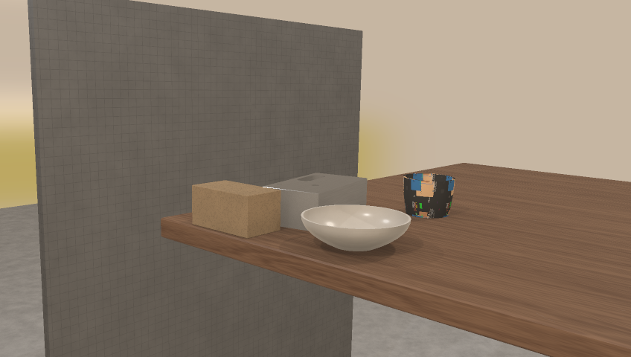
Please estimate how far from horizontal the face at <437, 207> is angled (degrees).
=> 81
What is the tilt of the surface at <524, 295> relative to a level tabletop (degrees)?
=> 0
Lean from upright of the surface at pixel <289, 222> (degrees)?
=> 0
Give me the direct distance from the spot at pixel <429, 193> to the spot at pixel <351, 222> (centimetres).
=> 16.5
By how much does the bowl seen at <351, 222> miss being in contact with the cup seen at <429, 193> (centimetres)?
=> 12.9
